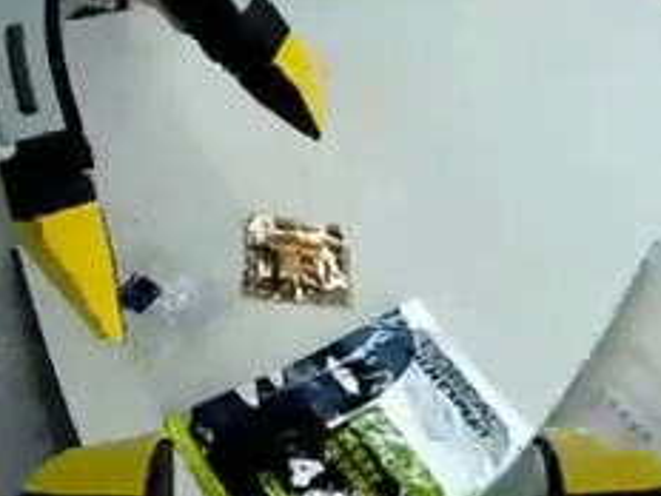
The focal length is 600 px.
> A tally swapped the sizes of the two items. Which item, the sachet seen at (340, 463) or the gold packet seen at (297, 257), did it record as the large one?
the gold packet
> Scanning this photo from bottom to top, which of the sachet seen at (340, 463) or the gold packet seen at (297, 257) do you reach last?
the gold packet
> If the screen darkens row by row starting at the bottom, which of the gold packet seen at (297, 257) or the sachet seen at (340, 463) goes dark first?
the sachet
